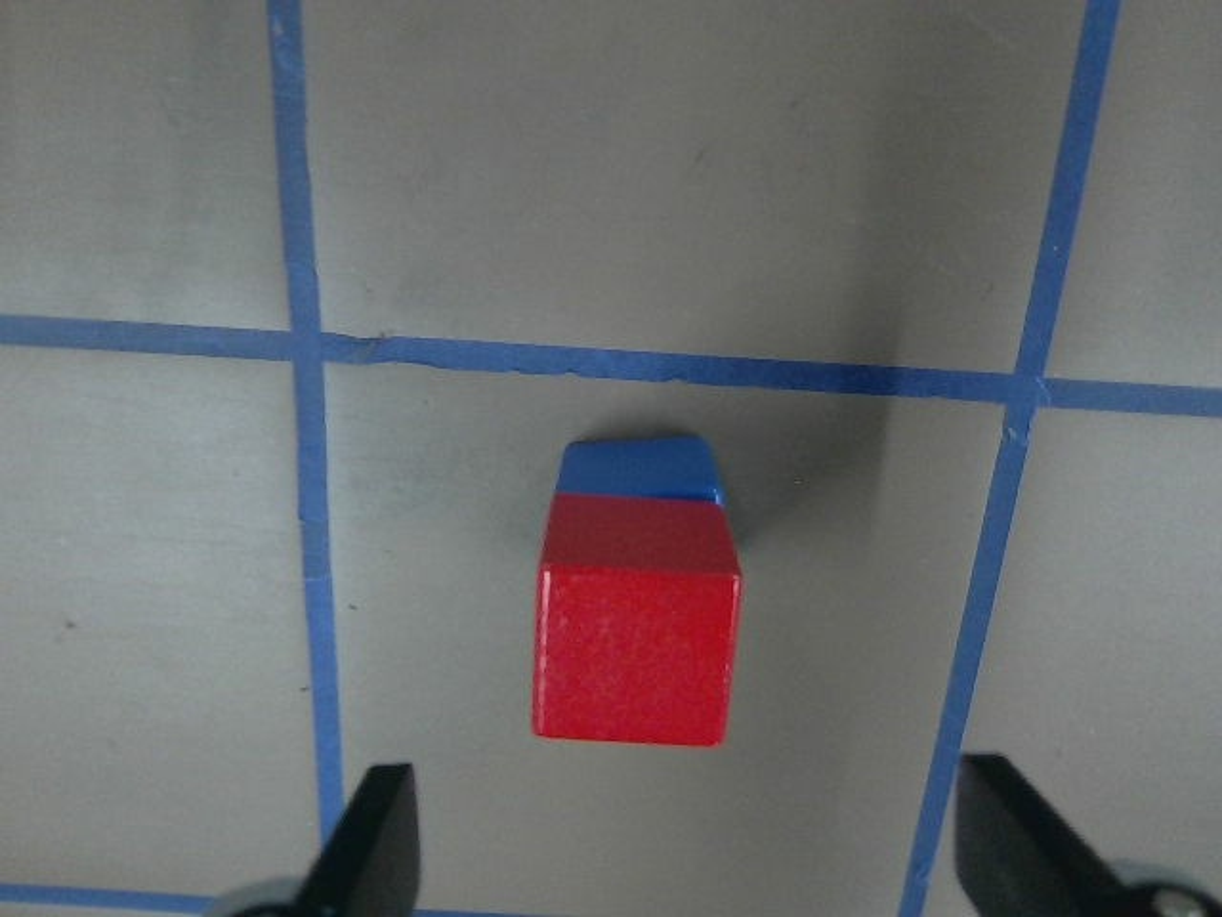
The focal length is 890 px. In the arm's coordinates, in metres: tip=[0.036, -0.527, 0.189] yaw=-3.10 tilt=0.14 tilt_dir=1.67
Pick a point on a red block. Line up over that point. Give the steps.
Red block: pixel (638, 574)
Spot straight below the gripper: (659, 617)
Error right in the image ≈ -0.004 m
Error up in the image ≈ 0.012 m
Image right, in the arm's axes = (cos(yaw), sin(yaw)) = (cos(-3.10), sin(-3.10)) = (-0.999, -0.042)
Image up, in the arm's axes = (-sin(yaw), cos(yaw)) = (0.042, -0.999)
Move = error right * image right + error up * image up = -0.004 * (-0.999, -0.042) + 0.012 * (0.042, -0.999) = (0.005, -0.012) m
New position = tip + move = (0.036, -0.527) + (0.005, -0.012) = (0.041, -0.539) m
Distance to move = sqrt(0.005^2 + (-0.012)^2) = 0.013 m
Lined up to begin with (within 0.02 m)? 0.013 < 0.02, so yes
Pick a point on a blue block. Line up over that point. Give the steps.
Blue block: pixel (663, 469)
Spot straight below the gripper: (659, 617)
Error right in the image ≈ 0.006 m
Error up in the image ≈ 0.018 m
Image right, in the arm's axes = (cos(yaw), sin(yaw)) = (cos(-3.10), sin(-3.10)) = (-0.999, -0.042)
Image up, in the arm's axes = (-sin(yaw), cos(yaw)) = (0.042, -0.999)
Move = error right * image right + error up * image up = 0.006 * (-0.999, -0.042) + 0.018 * (0.042, -0.999) = (-0.005, -0.018) m
New position = tip + move = (0.036, -0.527) + (-0.005, -0.018) = (0.031, -0.545) m
Distance to move = sqrt((-0.005)^2 + (-0.018)^2) = 0.019 m
Lined up to begin with (within 0.02 m)? 0.019 < 0.02, so yes
